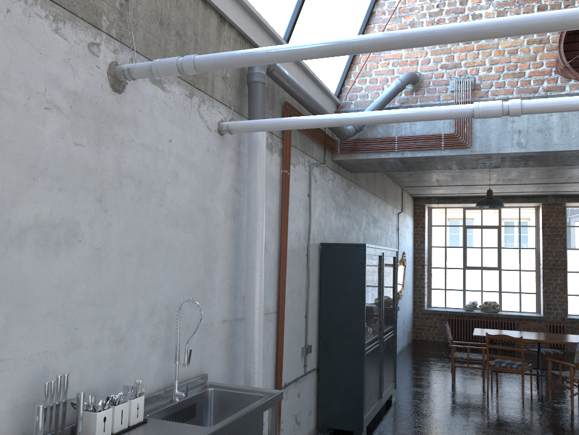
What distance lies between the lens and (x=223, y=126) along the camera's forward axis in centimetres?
421

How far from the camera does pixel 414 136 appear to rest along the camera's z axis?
6843 millimetres

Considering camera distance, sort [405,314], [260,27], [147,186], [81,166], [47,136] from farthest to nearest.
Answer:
[405,314] > [260,27] > [147,186] > [81,166] > [47,136]

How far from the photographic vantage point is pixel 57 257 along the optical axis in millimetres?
2640

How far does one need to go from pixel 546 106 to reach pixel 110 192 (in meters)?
2.71

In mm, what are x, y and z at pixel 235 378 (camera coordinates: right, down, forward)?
(-449, 1340, 4494)

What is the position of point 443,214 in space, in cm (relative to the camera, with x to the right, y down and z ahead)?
(443, -10, 1550)

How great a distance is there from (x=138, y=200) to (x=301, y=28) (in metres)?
3.34

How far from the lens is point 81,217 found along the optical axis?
9.15ft

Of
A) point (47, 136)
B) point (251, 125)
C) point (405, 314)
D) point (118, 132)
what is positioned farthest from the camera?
point (405, 314)

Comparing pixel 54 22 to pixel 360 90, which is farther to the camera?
pixel 360 90

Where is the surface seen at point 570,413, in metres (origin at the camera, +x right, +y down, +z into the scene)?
(4.02, 2.80, 7.75)

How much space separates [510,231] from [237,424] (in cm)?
1343

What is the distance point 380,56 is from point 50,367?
5.94 meters

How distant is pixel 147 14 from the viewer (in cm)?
333

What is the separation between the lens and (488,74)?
6720 millimetres

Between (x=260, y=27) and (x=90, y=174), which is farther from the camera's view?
(x=260, y=27)

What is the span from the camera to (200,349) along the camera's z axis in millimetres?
3945

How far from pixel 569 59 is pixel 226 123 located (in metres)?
4.81

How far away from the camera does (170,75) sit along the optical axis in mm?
2919

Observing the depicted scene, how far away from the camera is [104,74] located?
2959mm

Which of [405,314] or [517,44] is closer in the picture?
[517,44]

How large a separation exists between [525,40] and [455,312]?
9.18m
